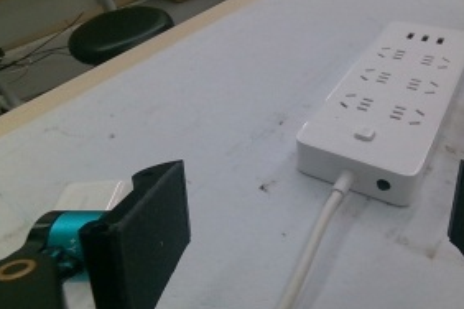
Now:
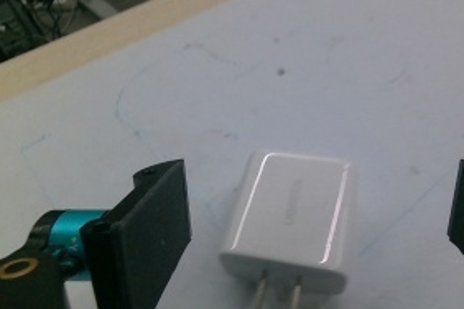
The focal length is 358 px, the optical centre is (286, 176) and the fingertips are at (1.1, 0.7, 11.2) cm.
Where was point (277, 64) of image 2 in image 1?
[110, 132]
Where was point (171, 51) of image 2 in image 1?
[34, 136]
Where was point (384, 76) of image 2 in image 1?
[182, 127]
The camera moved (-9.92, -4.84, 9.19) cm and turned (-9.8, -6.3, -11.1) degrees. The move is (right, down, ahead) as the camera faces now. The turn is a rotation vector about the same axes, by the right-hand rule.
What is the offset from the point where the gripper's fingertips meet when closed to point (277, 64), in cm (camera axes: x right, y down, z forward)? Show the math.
Match in image 1: (110, 132)
Lens distortion: small
With the camera's turn undone = (110, 132) rotated by (9.8, 6.3, 11.1) degrees = (167, 42)
Shift in x = 167 − 277 = -110 px
Pixels from centre = 167 − 286 = -119 px
Depth = (focal length × move right − pixels from centre × move ahead) / shift = (358 × (-9.92) − (-119) × 9.19) / (-110) = (-3551.36 − (-1093.61)) / (-110) = -2457.75 / (-110) = 22.3 cm
Right of the camera = (x − centre x) × depth / focal length = (277 − 286) × 22.3 / 358 = -0.6 cm
Down from the camera = (y − centre y) × depth / focal length = (64 − 176) × 22.3 / 358 = -7.0 cm
Offset = (right, down, depth) − fingertips = (-0.6, -7.0, 22.3) − (1.1, 0.7, 11.2) = (-1.7, -7.7, 11.1) cm
Between the fingers? no
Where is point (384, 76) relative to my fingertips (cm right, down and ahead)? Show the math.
Match in image 1: (182, 127)
Lens distortion: small
With the camera's turn undone = (182, 127) rotated by (9.8, 6.3, 11.1) degrees = (237, 49)
Shift in x = 237 − 384 = -147 px
Pixels from centre = 237 − 286 = -49 px
Depth = (focal length × move right − pixels from centre × move ahead) / shift = (358 × (-9.92) − (-49) × 9.19) / (-147) = (-3551.36 − (-450.31)) / (-147) = -3101.05 / (-147) = 21.1 cm
Right of the camera = (x − centre x) × depth / focal length = (384 − 286) × 21.1 / 358 = 5.8 cm
Down from the camera = (y − centre y) × depth / focal length = (76 − 176) × 21.1 / 358 = -5.9 cm
Offset = (right, down, depth) − fingertips = (5.8, -5.9, 21.1) − (1.1, 0.7, 11.2) = (4.7, -6.6, 9.9) cm
Between the fingers? no
